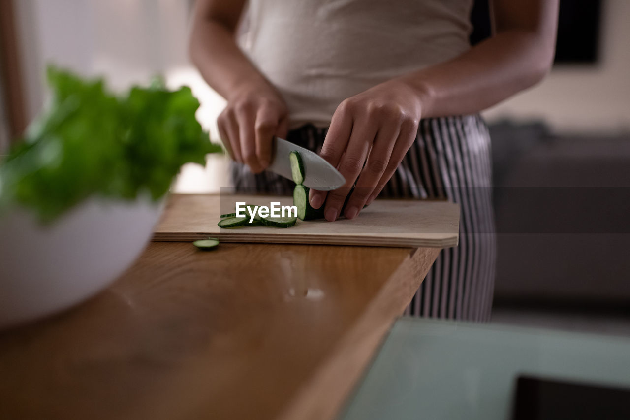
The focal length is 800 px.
[INFO] the striped pants at (x=433, y=177) depth value: 99.0 cm
[INFO] breadth of the striped pants at (x=433, y=177): 29.0 cm
[INFO] the knife at (x=311, y=164) span across: 3.3 cm
